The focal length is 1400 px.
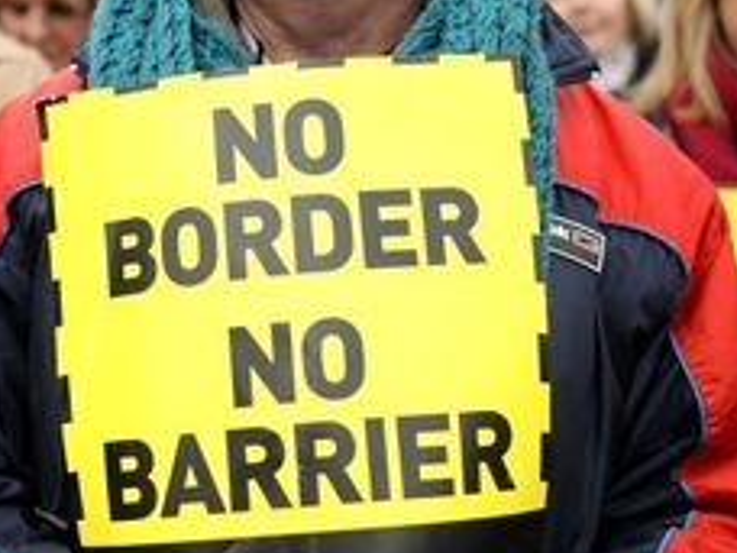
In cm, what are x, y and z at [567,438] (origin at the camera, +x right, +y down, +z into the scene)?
(24, 19, 173)

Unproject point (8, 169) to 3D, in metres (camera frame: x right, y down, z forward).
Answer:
(-0.46, -0.13, 1.74)

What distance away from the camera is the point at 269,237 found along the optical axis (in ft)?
5.22

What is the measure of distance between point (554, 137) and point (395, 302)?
347 millimetres

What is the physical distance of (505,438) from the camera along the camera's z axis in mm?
1587

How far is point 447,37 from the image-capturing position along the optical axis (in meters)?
1.83

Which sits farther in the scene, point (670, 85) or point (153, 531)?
point (670, 85)

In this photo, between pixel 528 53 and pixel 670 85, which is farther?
pixel 670 85

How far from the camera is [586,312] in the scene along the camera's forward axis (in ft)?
5.69

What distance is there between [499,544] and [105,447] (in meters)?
0.45

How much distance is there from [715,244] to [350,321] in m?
0.55

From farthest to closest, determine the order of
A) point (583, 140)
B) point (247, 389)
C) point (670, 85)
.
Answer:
point (670, 85) > point (583, 140) > point (247, 389)

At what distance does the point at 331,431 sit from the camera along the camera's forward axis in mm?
1554

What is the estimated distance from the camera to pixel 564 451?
68.0 inches

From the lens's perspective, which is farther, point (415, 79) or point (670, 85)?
point (670, 85)

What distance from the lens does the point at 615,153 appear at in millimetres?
1857

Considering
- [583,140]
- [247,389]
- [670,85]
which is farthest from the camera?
[670,85]

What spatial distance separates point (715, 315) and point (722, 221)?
0.49 ft

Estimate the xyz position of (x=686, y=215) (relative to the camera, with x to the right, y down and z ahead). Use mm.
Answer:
(405, -80, 1839)

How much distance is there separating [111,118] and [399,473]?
526mm

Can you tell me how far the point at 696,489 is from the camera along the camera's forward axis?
1772 millimetres

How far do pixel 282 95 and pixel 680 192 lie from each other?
560 millimetres

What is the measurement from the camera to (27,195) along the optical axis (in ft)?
5.61
